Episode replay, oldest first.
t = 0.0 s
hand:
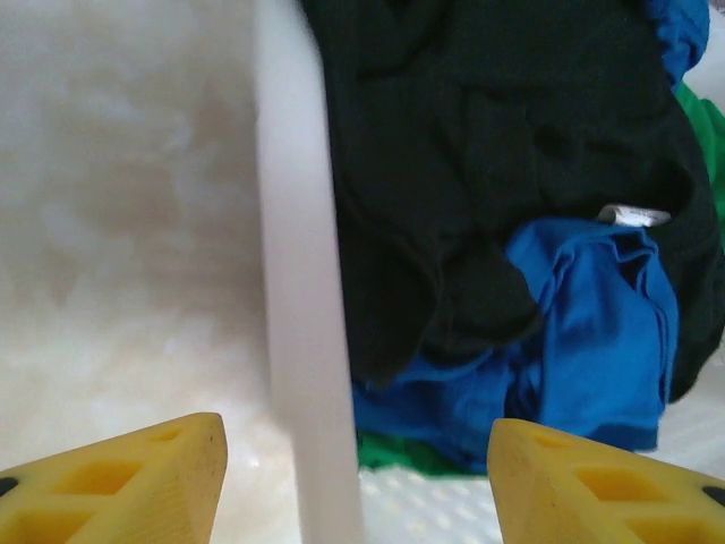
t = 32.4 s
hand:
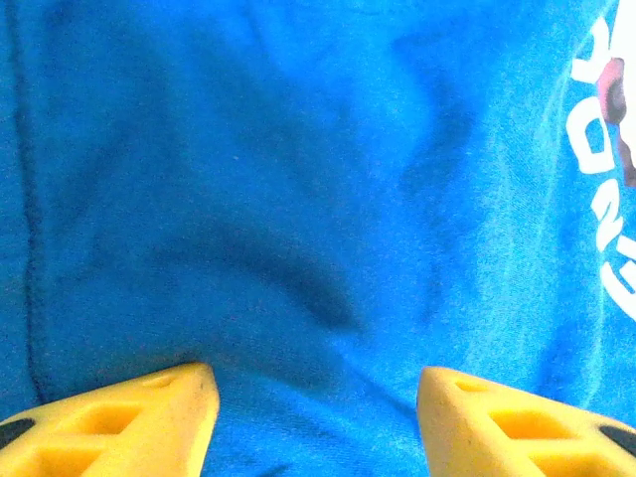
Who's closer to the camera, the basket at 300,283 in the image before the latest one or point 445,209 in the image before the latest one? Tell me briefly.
It's the basket at 300,283 in the image before the latest one.
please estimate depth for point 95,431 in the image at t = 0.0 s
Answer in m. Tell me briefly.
0.157 meters or so.
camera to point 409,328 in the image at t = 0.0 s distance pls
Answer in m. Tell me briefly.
Maybe 0.142 meters.
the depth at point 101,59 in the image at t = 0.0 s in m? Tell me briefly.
Approximately 0.188 meters.
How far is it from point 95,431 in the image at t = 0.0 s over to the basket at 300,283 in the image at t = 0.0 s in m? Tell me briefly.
I get 0.115 meters.
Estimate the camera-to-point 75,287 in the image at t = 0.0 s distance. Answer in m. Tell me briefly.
It's 0.164 meters away.
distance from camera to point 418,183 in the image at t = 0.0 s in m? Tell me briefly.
Close to 0.168 meters.
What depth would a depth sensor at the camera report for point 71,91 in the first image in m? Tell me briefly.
The camera is 0.179 meters from point 71,91 in the first image.
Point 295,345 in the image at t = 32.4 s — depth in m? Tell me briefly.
It's roughly 0.097 meters from the lens.
